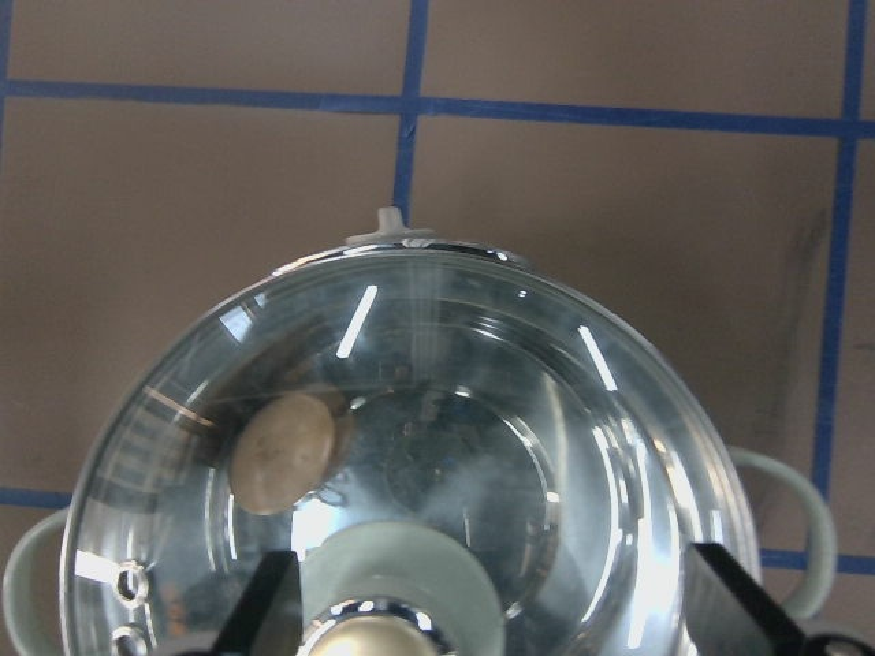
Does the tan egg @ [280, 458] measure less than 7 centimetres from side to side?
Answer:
yep
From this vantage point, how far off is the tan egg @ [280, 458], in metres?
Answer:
0.275 metres
